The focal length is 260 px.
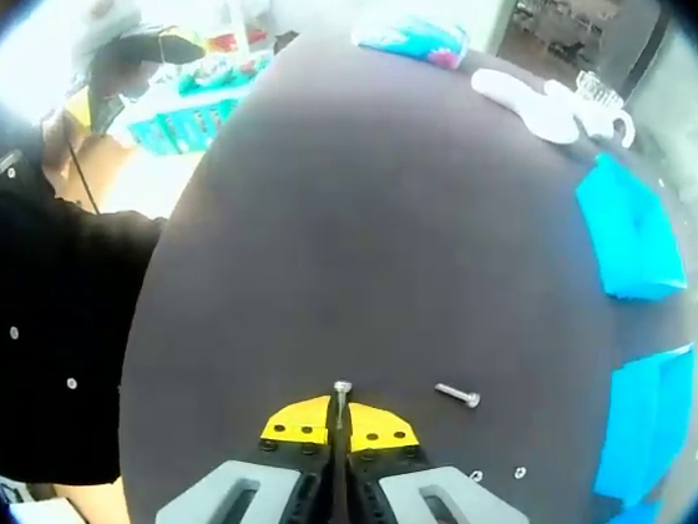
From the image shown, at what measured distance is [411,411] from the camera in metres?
0.116

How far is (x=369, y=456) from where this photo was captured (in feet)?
0.208

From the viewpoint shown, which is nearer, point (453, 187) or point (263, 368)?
point (263, 368)

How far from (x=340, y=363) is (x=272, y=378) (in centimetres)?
3.6

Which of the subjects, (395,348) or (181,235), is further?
(181,235)

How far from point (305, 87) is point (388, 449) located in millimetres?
279

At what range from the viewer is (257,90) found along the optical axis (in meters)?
0.219

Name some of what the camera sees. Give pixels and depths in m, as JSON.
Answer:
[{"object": "small silver screw", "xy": [340, 393], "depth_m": 0.116}, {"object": "teal crate", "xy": [183, 112], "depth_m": 0.935}, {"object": "dark table", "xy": [358, 218], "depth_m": 0.157}]

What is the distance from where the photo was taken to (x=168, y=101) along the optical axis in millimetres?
928

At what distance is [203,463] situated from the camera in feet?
0.321

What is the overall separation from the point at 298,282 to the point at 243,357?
50 millimetres

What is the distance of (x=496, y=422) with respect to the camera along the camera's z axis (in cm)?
11.2

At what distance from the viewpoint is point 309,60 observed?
0.246m

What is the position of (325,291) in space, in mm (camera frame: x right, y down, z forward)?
(-12, 16, 140)

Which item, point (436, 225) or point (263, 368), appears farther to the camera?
point (436, 225)

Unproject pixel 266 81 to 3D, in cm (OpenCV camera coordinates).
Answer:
(-8.7, -19.5, 22.6)

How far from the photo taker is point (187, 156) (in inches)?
46.37
